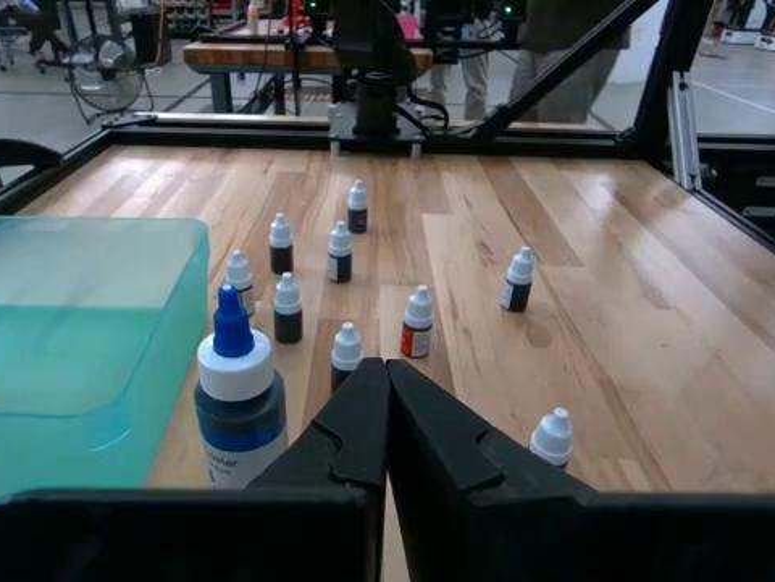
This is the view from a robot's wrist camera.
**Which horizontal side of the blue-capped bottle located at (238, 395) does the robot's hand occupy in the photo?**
right

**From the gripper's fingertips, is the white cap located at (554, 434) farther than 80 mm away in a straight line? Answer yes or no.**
yes

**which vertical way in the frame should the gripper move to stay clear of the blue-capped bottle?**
up

